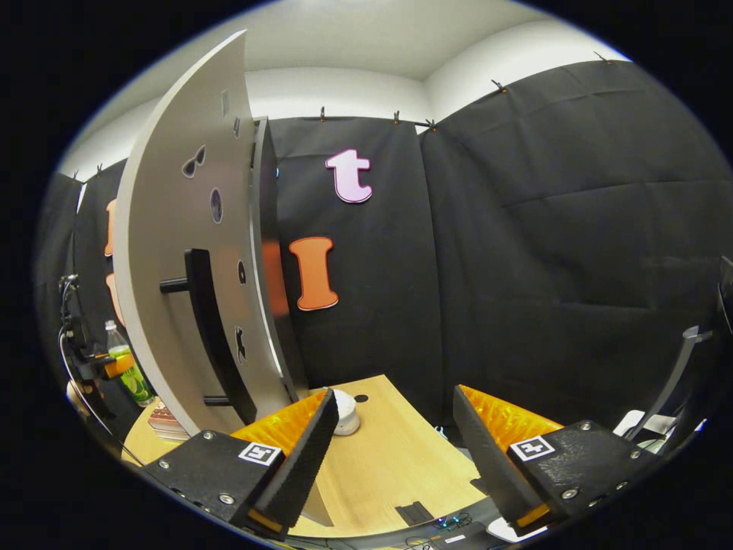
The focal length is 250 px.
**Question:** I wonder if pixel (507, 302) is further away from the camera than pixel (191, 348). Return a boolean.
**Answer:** true

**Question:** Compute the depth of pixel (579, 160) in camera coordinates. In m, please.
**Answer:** roughly 0.434 meters

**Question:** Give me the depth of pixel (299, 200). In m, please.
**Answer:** roughly 1.048 meters

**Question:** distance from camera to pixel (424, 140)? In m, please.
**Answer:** roughly 1.207 meters

